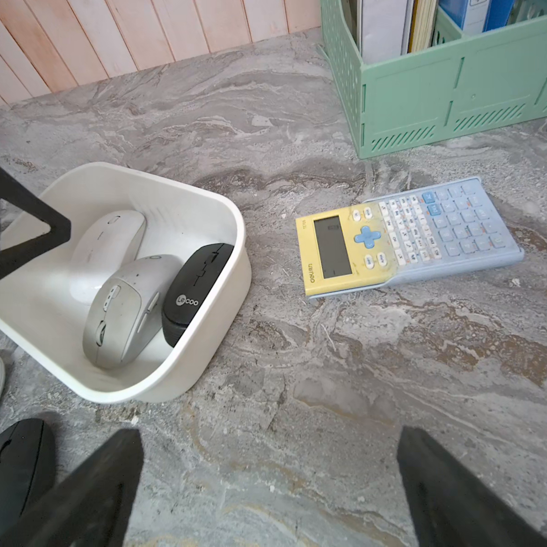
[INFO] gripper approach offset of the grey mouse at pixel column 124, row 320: 14.6 cm.
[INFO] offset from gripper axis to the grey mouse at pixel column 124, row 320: 12.4 cm to the left and 6.0 cm down.
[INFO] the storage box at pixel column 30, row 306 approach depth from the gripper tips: 19.3 cm.
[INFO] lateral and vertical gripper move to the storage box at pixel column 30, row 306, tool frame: 24.4 cm to the left and 7.9 cm down.
